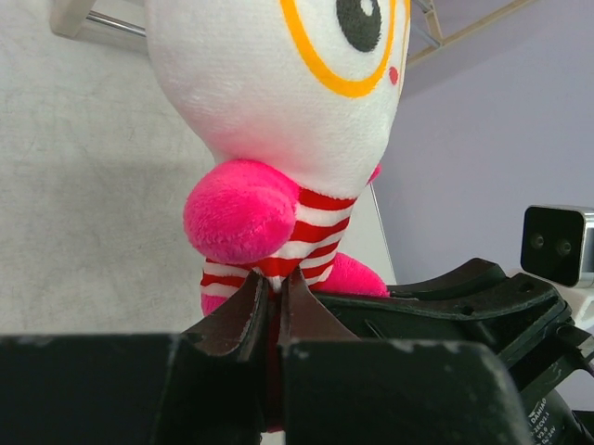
Is the camera more than 20 cm away from the spot at (143, 235)? True or false?
Answer: true
Report the depth value at the spot at (42, 41). Use a full sentence.
Answer: From the viewpoint of this photo, the spot at (42, 41) is 30.3 cm away.
How far away from the viewer does the spot at (574, 301) sit? Use a full sentence.
Answer: In camera coordinates, the spot at (574, 301) has a depth of 18.0 cm.
Out of the spot at (569, 303) and the spot at (592, 144), which one is the farther away? Use a full sentence.
Answer: In this photo, of the spot at (569, 303) and the spot at (592, 144), the more distant one is the spot at (592, 144).
Can you tell me whether the spot at (515, 50) or the spot at (32, 332) is closer to the camera? Use a full sentence.
Answer: Checking the spot at (515, 50) against the spot at (32, 332), the one with less depth is the spot at (32, 332).
